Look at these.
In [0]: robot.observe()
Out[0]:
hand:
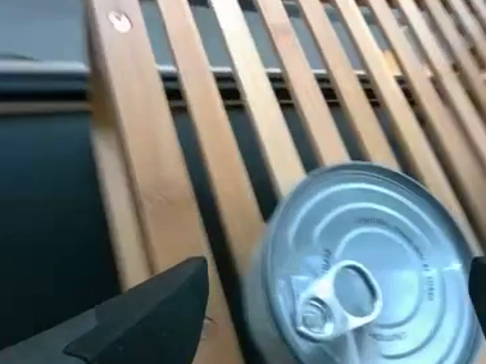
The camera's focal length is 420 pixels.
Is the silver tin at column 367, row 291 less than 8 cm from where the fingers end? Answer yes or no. yes
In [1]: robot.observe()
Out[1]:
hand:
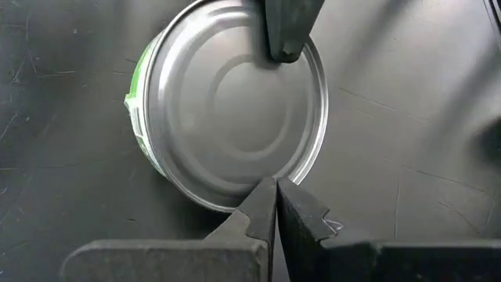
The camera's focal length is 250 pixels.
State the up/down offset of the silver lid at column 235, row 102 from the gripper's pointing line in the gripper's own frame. up: 3.4 cm
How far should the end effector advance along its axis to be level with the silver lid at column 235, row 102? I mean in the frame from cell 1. 1.6 cm
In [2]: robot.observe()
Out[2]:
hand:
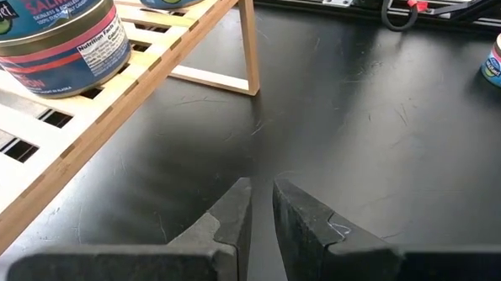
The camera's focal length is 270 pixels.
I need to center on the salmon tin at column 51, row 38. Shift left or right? left
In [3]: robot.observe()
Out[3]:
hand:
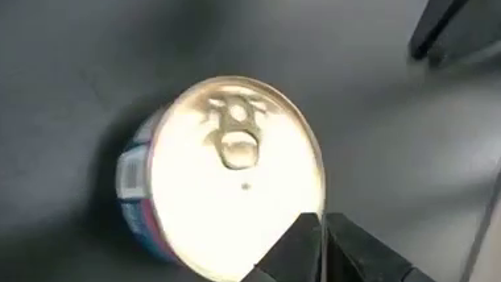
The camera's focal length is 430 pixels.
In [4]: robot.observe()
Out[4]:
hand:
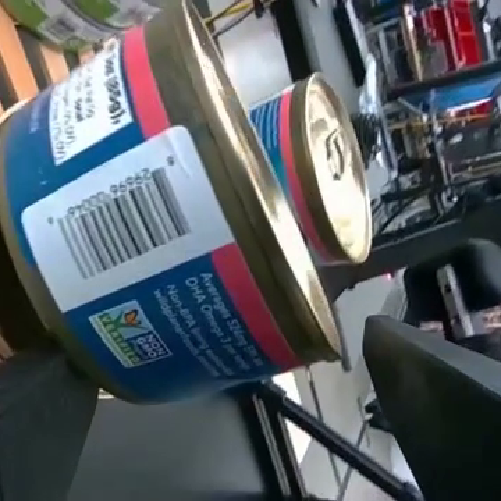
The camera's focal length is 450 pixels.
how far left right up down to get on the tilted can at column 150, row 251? left: 1.7 cm, up: 3.1 cm
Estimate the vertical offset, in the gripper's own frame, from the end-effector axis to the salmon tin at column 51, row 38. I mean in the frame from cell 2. up: 5.8 cm
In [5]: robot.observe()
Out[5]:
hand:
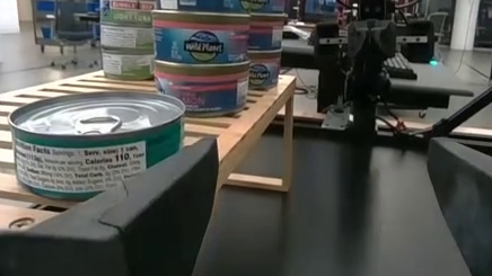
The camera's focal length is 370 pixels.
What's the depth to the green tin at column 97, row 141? 16.6 cm
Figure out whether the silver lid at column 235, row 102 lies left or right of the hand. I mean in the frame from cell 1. left
